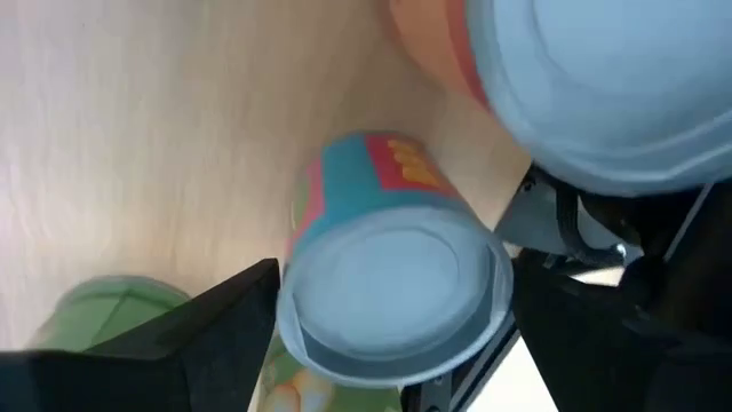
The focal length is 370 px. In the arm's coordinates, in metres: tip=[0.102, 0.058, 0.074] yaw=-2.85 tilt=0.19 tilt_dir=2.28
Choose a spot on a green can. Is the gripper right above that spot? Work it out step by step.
Green can: at (103, 309)
Where the gripper would land: (400, 272)
Gap right in the image ≈ -0.106 m
Gap up in the image ≈ -0.030 m
Image right, in the arm's axes = (cos(yaw), sin(yaw)) = (cos(-2.85), sin(-2.85)) = (-0.958, -0.287)
Image up, in the arm's axes = (-sin(yaw), cos(yaw)) = (0.287, -0.958)
Move = gap right × image right + gap up × image up = -0.106 × (-0.958, -0.287) + (-0.030) × (0.287, -0.958) = (0.093, 0.059) m
New position = tip + move = (0.102, 0.058) + (0.093, 0.059) = (0.195, 0.117) m
Distance to move = √(0.093² + 0.059²) = 0.110 m
Lined up (within 0.02 m)? 0.110 ≥ 0.02, so no
